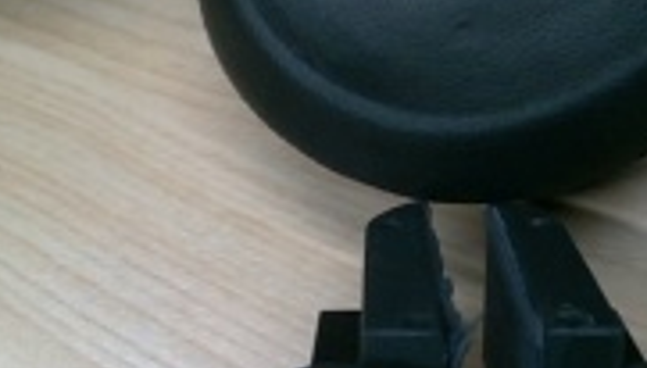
is the spot at (x=473, y=80) further away than 7 centimeters from cam
Yes or no? yes
is the spot at (x=630, y=294) further away than 6.2 centimeters from cam
Yes or no? yes
is the spot at (x=252, y=80) further away than 5 centimeters from cam
Yes or no? yes
is the spot at (x=573, y=212) further away than 30 centimeters from cam
Yes or no? no
